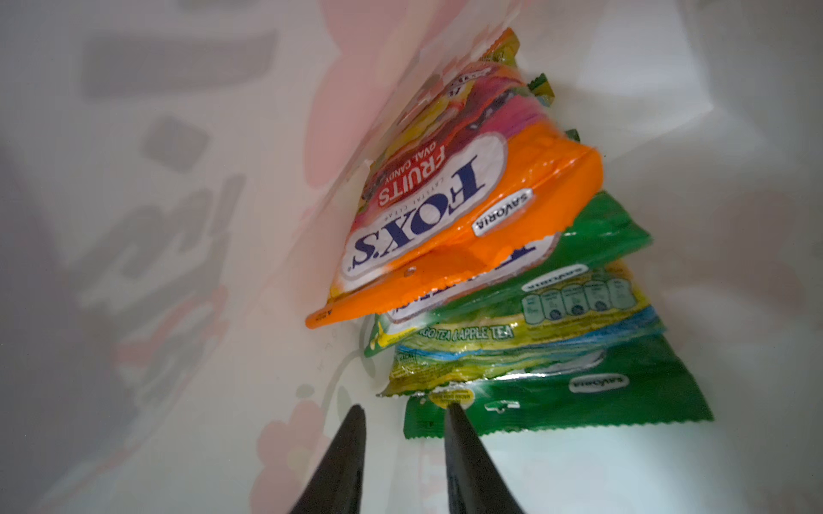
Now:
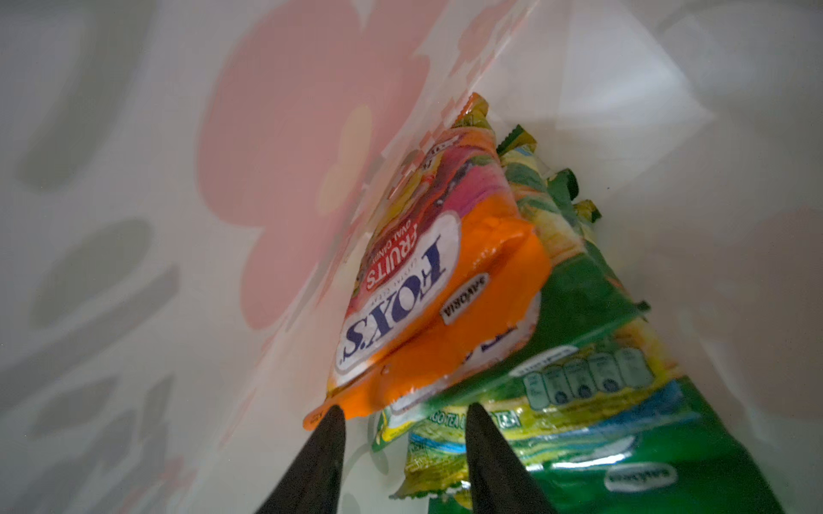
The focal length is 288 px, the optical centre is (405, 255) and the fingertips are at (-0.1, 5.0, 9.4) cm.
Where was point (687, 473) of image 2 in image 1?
[637, 380]
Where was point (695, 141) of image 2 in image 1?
[691, 125]
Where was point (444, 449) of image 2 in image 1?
[434, 357]
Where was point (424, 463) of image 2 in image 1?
[411, 369]
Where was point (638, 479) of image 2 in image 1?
[597, 384]
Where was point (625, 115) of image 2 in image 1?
[638, 89]
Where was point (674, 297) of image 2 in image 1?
[647, 252]
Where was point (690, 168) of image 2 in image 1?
[681, 148]
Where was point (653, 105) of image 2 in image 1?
[665, 85]
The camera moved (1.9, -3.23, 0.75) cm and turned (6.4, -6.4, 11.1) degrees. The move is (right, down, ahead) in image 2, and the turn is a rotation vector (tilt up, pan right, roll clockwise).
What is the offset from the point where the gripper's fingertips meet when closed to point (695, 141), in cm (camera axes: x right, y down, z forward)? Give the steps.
Same point in image 1: (691, 125)
Lens distortion: small
With the camera's turn undone = (691, 125) rotated by (-6.4, 6.4, -11.1) degrees = (712, 91)
Disparity in y = 91 − 141 = -50 px
Pixels from centre = 91 − 255 = -164 px
Depth = (focal length × move down − pixels from centre × move ahead) ÷ disparity = (288 × (-3.23) − (-164) × 0.75) ÷ (-50) = (-930.24 − (-123)) ÷ (-50) = -807.24 ÷ (-50) = 16.1 cm
Right of the camera ≈ 16.3 cm
Down from the camera ≈ -6.0 cm
Offset = (right, down, depth) − fingertips = (16.3, -6.0, 16.1) − (-0.1, 5.0, 9.4) = (16.4, -11.0, 6.7) cm
If I closed now, would that point be between the fingertips? no
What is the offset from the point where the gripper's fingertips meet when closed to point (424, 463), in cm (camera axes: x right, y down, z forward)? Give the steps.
Same point in image 1: (411, 369)
Lens distortion: small, but non-square pixels can throw off triangulation
Estimated depth ≈ 15.6 cm
Right of the camera ≈ 1.0 cm
Down from the camera ≈ 10.6 cm
Offset = (right, down, depth) − fingertips = (1.0, 10.6, 15.6) − (-0.1, 5.0, 9.4) = (1.1, 5.6, 6.2) cm
If I closed now, would that point be between the fingertips? no
